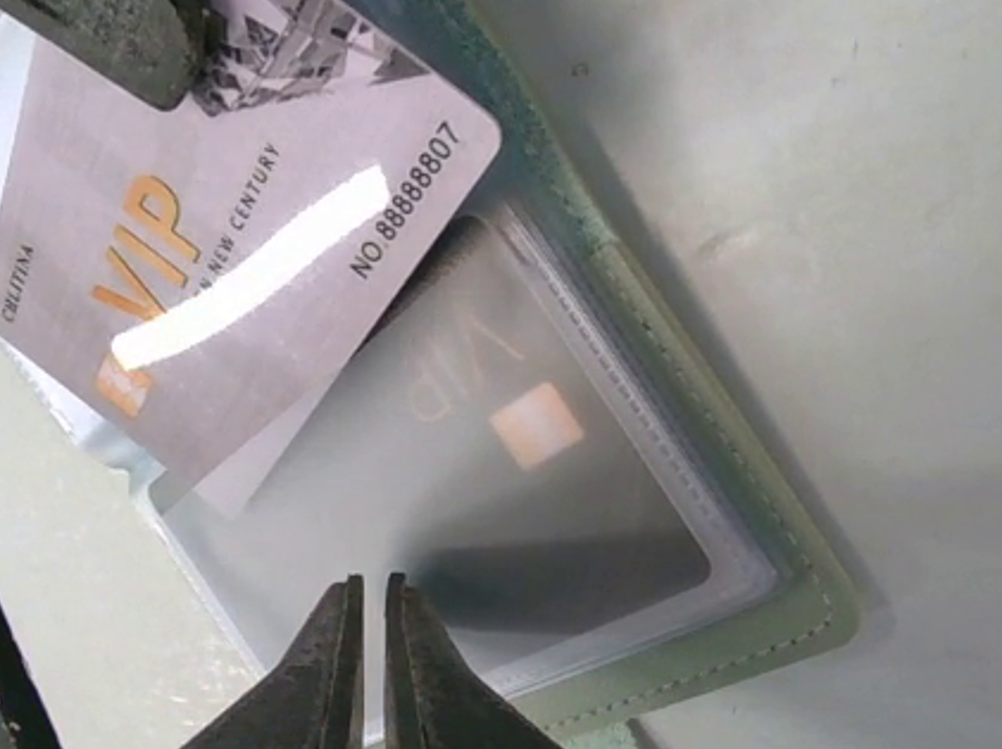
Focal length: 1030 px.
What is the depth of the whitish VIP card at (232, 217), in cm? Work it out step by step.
True size ≈ 5.6 cm
Opposite edges: (32, 63), (371, 325)
Size in pixels = √((371 − 32)² + (325 − 63)²) = 428 px
Distance = focal length × true size / size in pixels = 1030 × 5.6 / 428 = 13.5 cm
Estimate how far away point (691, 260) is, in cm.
12.4
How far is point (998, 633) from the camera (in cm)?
12.2
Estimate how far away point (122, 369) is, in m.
0.155
